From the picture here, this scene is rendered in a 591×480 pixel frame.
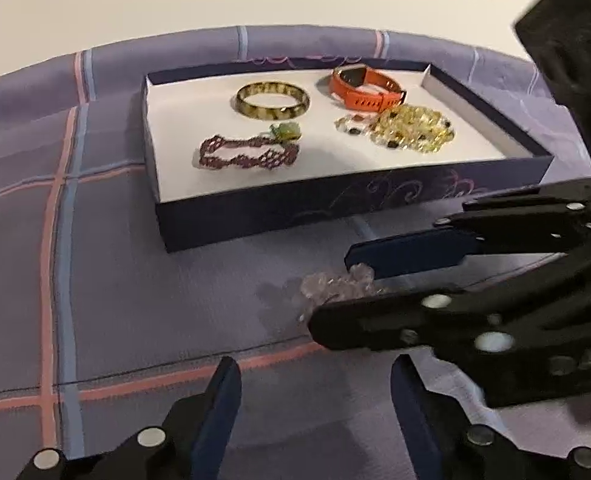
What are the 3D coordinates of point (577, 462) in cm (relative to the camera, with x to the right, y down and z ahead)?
(6.0, 4.6, 5.2)

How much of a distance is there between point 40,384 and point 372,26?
475 mm

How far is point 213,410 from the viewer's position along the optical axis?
88 mm

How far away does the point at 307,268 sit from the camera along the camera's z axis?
7.16 inches

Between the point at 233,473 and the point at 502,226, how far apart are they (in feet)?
0.476

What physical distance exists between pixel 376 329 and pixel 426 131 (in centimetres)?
23.2

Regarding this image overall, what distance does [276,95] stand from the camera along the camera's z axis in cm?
31.4

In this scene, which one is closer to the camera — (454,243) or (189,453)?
(189,453)

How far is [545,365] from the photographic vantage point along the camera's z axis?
6.5 cm

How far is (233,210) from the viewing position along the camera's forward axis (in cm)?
17.7

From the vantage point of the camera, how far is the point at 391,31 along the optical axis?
1.341ft

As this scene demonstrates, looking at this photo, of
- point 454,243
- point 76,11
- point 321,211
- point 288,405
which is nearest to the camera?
point 288,405

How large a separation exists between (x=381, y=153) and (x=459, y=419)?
21.7cm

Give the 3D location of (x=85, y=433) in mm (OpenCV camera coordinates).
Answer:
(-81, 71, 111)

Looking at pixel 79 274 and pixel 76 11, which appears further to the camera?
pixel 76 11

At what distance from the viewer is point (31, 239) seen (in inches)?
6.82

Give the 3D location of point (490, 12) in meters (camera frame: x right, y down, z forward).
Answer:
(0.284, -0.351, 0.428)

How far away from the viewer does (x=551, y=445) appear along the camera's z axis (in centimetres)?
11.8

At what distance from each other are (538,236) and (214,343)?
0.144 meters

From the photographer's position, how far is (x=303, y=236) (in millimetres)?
197

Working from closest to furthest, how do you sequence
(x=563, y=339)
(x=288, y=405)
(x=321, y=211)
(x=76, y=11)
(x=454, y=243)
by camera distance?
(x=563, y=339), (x=288, y=405), (x=454, y=243), (x=321, y=211), (x=76, y=11)

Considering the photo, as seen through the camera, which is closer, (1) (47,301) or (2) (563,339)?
(2) (563,339)

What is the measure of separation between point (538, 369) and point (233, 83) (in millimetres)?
312
